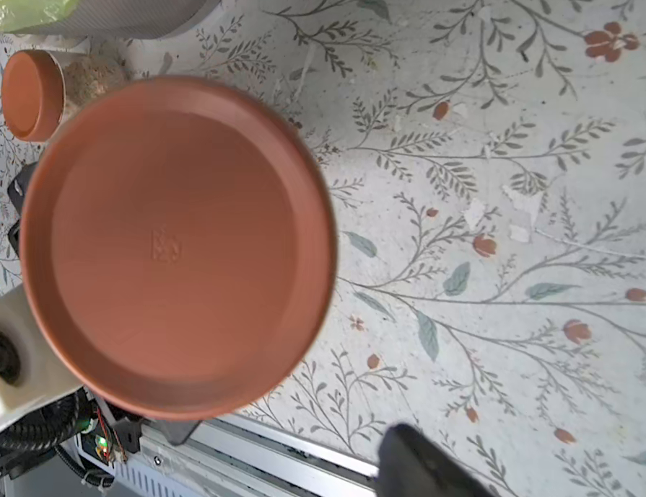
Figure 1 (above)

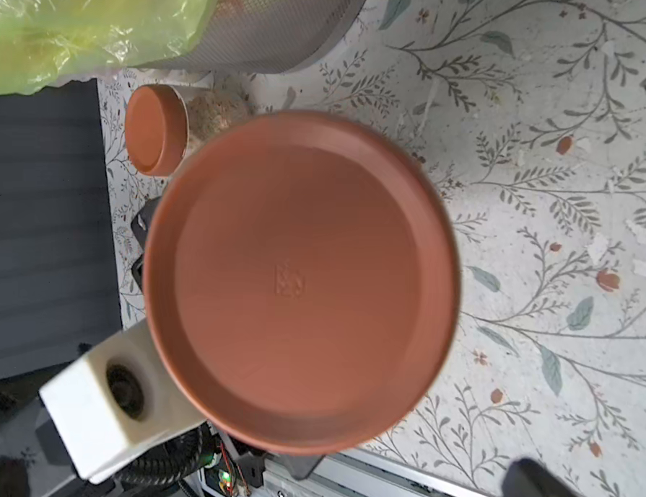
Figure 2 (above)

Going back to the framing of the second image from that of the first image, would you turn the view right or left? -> left
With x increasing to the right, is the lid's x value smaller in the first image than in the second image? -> yes
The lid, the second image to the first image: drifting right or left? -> left
